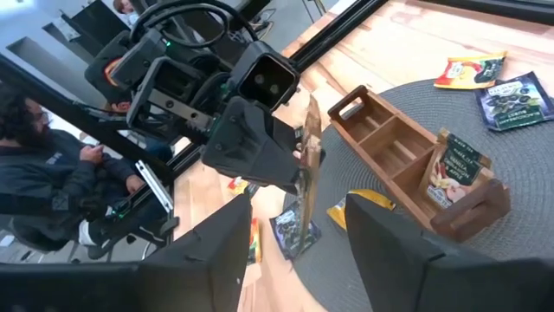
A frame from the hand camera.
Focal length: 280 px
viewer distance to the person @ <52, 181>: 128.4 centimetres
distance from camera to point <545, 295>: 3.7 centimetres
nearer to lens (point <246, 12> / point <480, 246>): point <480, 246>
